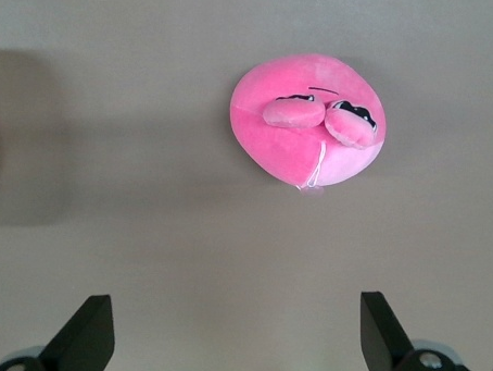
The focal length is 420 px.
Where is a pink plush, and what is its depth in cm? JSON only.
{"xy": [307, 118], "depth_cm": 40.4}
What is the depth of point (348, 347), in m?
0.662
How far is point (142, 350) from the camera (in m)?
0.673
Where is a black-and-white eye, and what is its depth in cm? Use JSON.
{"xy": [343, 104], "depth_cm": 42.8}
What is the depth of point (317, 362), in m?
0.670
